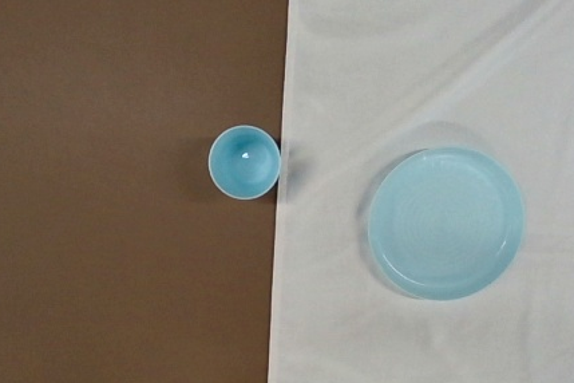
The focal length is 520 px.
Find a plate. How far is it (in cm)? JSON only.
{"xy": [446, 221], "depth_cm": 62.5}
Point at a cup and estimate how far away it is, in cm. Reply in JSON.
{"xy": [244, 161], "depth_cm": 59.9}
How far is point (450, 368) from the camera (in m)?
0.665
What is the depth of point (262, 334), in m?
0.666
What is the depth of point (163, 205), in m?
0.640
